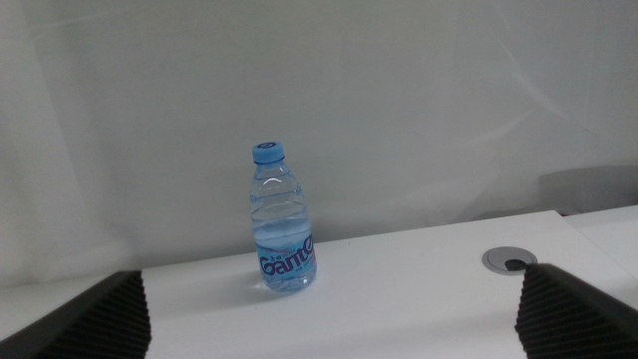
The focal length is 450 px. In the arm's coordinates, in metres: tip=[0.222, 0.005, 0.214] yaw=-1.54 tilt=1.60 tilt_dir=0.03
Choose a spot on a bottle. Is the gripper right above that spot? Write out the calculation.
Bottle: at (282, 232)
Where the gripper would land: below the image
Error right in the image: about -0.063 m
Error up in the image: about 0.339 m
Image right, in the arm's axes = (cos(yaw), sin(yaw)) = (cos(-1.54), sin(-1.54)) = (0.031, -1.000)
Image up, in the arm's axes = (-sin(yaw), cos(yaw)) = (1.000, 0.031)
Move = error right * image right + error up * image up = -0.063 * (0.031, -1.000) + 0.339 * (1.000, 0.031) = (0.337, 0.074) m
Target = tip + move = (0.222, 0.005) + (0.337, 0.074) = (0.559, 0.079) m
Length of the move = sqrt(0.337^2 + 0.074^2) = 0.345 m
Lined up (within 0.02 m)? 0.345 >= 0.02, so no
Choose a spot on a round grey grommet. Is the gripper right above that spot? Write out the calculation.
Round grey grommet: at (505, 259)
Where the gripper would land: below the image
Error right in the image: about 0.179 m
Error up in the image: about 0.355 m
Image right, in the arm's axes = (cos(yaw), sin(yaw)) = (cos(-1.54), sin(-1.54)) = (0.031, -1.000)
Image up, in the arm's axes = (-sin(yaw), cos(yaw)) = (1.000, 0.031)
Move = error right * image right + error up * image up = 0.179 * (0.031, -1.000) + 0.355 * (1.000, 0.031) = (0.361, -0.168) m
Target = tip + move = (0.222, 0.005) + (0.361, -0.168) = (0.583, -0.163) m
Length of the move = sqrt(0.361^2 + (-0.168)^2) = 0.398 m
Lined up (within 0.02 m)? 0.398 >= 0.02, so no
